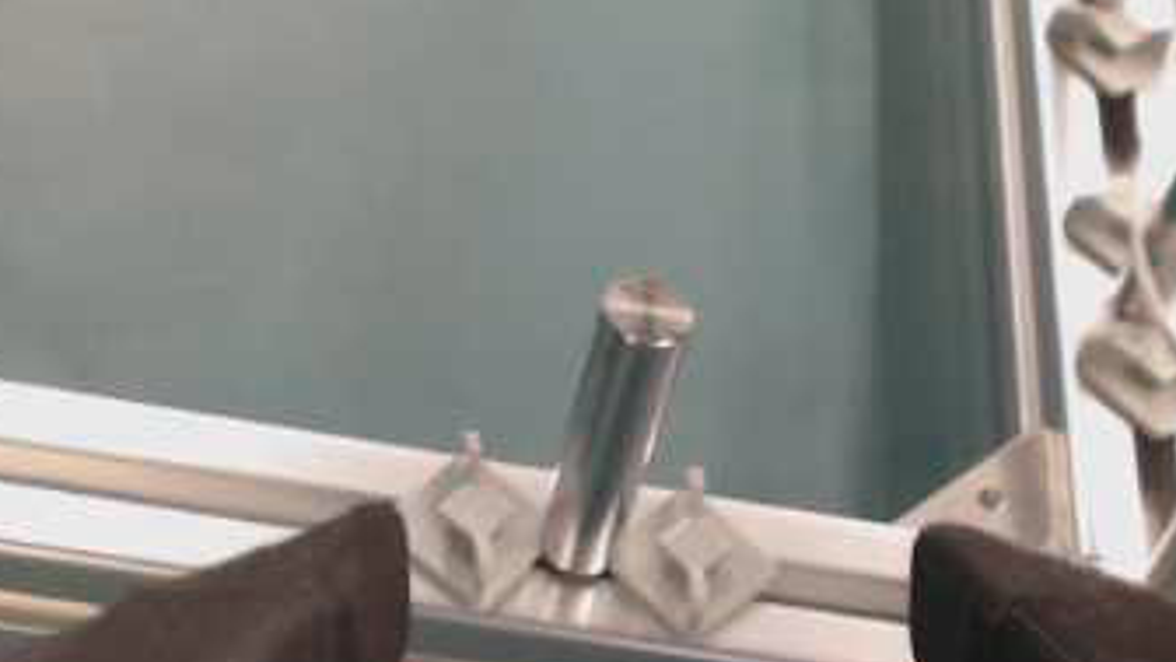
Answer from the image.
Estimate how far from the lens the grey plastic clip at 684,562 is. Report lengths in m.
0.321 meters

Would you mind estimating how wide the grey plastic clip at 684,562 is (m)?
0.019 meters

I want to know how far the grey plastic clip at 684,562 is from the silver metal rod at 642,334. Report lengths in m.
0.049 meters

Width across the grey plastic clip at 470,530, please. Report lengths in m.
0.020 meters

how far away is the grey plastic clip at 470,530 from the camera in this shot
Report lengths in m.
0.316 meters

